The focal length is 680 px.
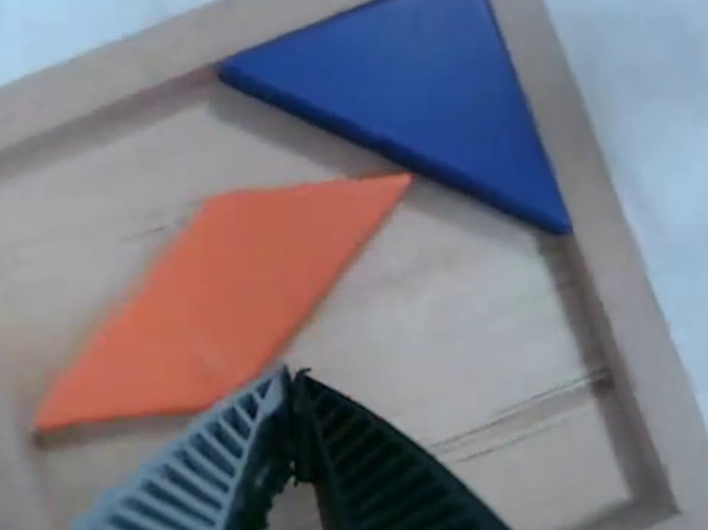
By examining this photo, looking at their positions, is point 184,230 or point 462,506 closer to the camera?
point 462,506

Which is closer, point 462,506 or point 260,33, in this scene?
point 462,506

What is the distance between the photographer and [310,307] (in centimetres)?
12.0

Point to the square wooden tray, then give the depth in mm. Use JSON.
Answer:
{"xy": [603, 304], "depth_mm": 124}

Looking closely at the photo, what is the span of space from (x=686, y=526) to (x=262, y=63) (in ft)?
0.363

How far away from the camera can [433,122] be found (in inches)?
4.59

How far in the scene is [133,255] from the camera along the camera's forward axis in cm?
11.9

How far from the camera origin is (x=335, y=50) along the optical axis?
0.115 meters

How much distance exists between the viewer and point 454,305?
0.406 ft

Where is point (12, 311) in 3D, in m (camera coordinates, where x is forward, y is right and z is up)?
(0.116, -0.059, -0.008)

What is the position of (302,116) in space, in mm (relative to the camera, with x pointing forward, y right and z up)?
(119, -9, 26)

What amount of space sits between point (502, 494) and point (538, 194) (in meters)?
0.055

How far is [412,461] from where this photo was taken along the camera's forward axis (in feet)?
0.331

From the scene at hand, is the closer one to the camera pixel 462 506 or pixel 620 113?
pixel 462 506

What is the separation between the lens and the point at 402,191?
0.121 meters

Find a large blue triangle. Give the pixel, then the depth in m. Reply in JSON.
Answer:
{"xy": [414, 77], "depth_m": 0.116}

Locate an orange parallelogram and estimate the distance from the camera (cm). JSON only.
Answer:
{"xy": [220, 295], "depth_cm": 11.8}

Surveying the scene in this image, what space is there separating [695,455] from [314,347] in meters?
0.072

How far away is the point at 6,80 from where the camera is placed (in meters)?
0.118
